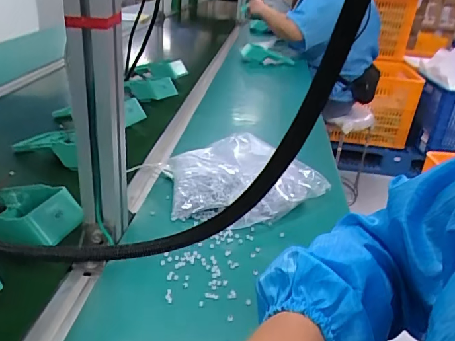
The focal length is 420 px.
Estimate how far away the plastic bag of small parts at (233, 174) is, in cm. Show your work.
Edge pixels: (171, 215), (330, 185)
Physical size ≈ 24.3 cm
Size in pixels = √((330 - 171)² + (215 - 185)²) = 162 px
Depth = focal length · physical size / size in pixels = 420 · 24.3 / 162 = 63.0 cm
